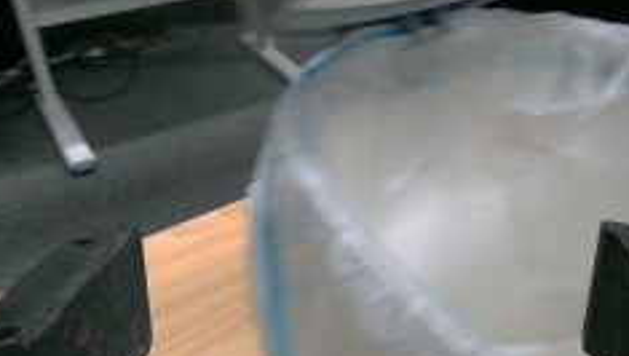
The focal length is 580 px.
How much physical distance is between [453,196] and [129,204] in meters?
1.263

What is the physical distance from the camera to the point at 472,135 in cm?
26.8

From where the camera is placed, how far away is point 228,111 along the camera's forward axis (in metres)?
1.784

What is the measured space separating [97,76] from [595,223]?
187.1 centimetres

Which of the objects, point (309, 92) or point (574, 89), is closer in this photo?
point (309, 92)

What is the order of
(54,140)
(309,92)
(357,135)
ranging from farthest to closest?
1. (54,140)
2. (357,135)
3. (309,92)

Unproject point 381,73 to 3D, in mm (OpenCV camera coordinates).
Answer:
(26, -41, 232)

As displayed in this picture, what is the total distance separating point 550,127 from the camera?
27.0 cm

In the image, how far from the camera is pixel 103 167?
155.3 cm

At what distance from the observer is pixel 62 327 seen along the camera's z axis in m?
0.069

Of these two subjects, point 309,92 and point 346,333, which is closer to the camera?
point 346,333

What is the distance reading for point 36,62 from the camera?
165.4 cm

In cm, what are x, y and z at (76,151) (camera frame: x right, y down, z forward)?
(-63.3, -6.9, 154.6)

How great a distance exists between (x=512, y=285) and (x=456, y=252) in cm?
3.5

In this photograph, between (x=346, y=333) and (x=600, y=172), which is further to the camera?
(x=600, y=172)

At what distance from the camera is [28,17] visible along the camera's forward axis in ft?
5.197

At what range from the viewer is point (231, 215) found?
51.5 centimetres

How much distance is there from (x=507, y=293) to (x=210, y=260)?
252 millimetres

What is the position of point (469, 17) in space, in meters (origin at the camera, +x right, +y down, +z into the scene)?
(0.064, -0.066, 0.247)

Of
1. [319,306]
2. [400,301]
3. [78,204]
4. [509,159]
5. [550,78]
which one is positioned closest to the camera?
[400,301]

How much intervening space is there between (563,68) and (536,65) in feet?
0.040

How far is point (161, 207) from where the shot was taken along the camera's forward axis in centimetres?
143.9

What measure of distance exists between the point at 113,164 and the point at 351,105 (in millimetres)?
1446
